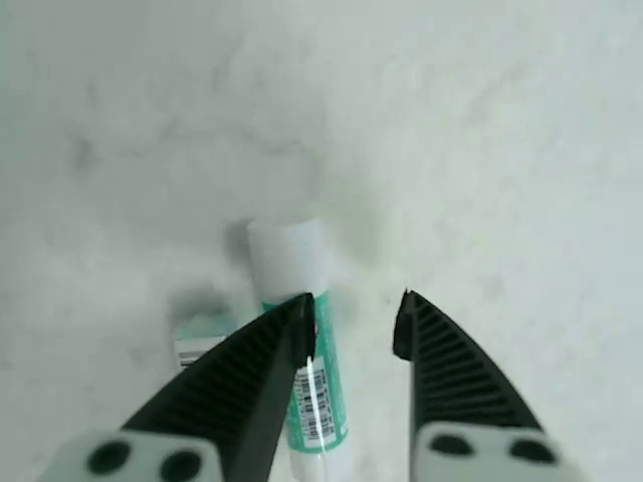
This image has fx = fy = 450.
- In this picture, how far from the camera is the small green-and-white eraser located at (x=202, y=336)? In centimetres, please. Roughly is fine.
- Looks like 14cm.
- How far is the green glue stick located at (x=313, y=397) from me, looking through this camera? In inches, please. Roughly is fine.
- Around 5in.
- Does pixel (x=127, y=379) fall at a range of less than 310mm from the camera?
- Yes
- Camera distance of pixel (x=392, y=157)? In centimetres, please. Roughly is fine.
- 14cm or so.
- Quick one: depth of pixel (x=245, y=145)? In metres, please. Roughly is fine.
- Pixel (x=245, y=145) sits about 0.14m away.
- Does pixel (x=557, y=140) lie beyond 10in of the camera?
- No
